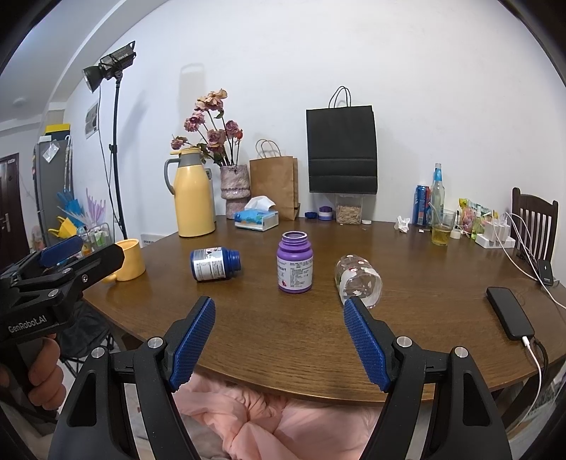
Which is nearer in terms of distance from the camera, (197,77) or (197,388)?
(197,388)

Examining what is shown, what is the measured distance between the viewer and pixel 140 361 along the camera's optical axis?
6.0 cm

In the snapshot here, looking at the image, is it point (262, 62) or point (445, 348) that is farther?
point (262, 62)

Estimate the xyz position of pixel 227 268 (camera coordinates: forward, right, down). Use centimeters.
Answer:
(41.3, -10.1, 5.5)

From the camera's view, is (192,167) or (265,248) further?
(192,167)

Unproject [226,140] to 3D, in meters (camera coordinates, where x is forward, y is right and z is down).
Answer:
(0.869, -0.233, -0.441)

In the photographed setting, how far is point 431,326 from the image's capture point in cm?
25.0

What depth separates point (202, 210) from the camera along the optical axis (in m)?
0.716

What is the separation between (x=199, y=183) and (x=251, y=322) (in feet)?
1.801

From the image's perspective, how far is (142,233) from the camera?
4.518 ft

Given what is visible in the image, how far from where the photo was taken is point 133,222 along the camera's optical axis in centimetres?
137.8

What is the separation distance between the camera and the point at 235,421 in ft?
0.708

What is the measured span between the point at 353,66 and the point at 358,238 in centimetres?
72.8

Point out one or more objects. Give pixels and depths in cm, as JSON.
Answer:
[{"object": "purple bottle", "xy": [294, 262], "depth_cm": 35.3}, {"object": "table", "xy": [283, 347], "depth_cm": 25.5}]

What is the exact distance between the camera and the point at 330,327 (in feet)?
0.941

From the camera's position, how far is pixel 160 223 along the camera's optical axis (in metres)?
1.276

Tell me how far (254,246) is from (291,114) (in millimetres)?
607

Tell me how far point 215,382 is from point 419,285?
0.416 metres
